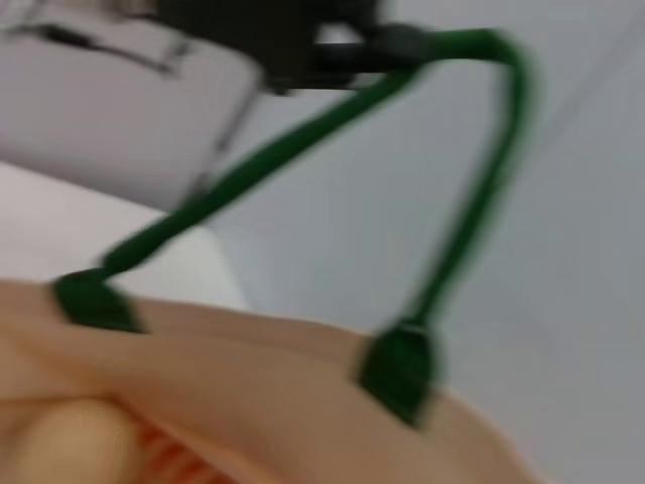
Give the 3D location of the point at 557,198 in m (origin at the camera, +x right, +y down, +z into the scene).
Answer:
(0.162, -0.032, 0.436)

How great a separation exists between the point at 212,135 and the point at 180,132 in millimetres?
39

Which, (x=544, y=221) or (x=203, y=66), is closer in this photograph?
(x=544, y=221)

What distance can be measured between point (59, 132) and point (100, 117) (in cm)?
4.6

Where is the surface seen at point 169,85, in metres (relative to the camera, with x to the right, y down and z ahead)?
(-0.179, -0.177, 0.687)

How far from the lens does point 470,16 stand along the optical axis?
1.747 feet

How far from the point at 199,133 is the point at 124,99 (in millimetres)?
96

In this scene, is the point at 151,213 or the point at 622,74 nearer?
the point at 622,74

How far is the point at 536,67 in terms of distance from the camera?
47.6 cm

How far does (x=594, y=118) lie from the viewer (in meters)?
0.432

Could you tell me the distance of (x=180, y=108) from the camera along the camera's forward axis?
710mm

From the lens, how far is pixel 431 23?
1.859ft

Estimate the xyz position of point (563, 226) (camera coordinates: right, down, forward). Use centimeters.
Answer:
(16.3, -1.2, 42.8)

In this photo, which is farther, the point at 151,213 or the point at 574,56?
the point at 151,213

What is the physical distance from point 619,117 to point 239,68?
43.1 centimetres

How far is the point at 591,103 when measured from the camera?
43.6 centimetres

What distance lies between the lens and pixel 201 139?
2.453 ft

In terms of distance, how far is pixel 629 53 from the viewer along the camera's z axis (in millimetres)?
424

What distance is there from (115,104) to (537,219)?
0.473 meters

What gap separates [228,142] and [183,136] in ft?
0.187

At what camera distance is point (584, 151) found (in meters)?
0.431
